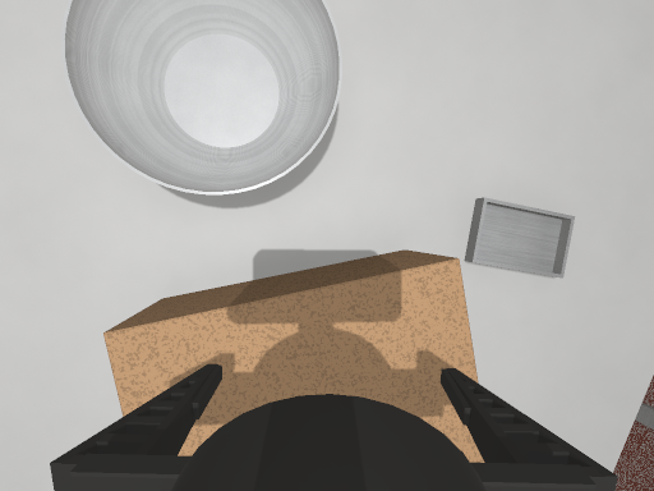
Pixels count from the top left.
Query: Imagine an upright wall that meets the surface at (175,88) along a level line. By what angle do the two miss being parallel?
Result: 90 deg.
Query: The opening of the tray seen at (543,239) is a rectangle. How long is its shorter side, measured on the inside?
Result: 4.2 centimetres.
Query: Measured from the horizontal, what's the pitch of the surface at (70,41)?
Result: 73 deg.
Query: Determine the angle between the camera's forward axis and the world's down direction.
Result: 9 deg.
